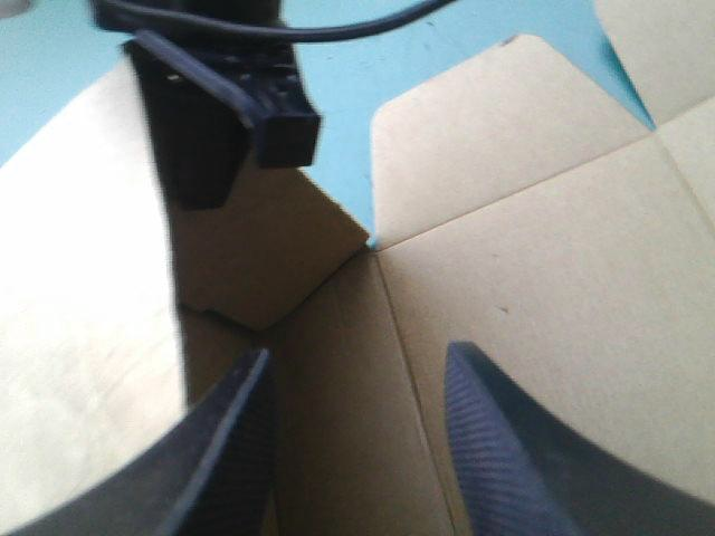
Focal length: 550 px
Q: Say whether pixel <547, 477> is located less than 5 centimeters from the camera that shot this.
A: no
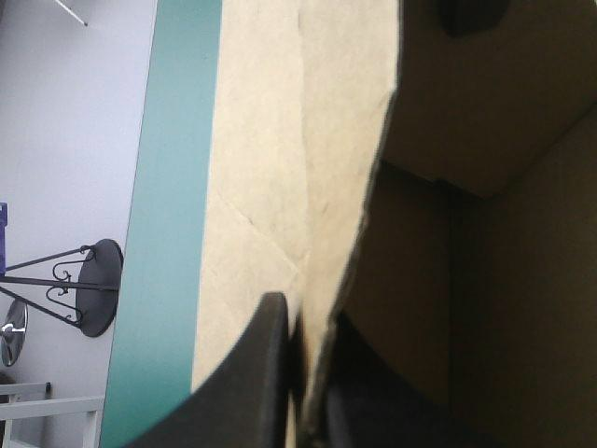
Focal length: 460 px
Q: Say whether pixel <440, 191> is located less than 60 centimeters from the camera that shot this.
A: yes
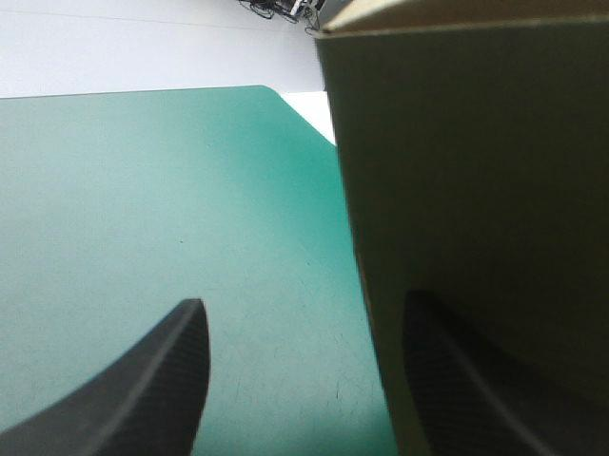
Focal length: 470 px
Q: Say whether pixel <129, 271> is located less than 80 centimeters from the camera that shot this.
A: yes
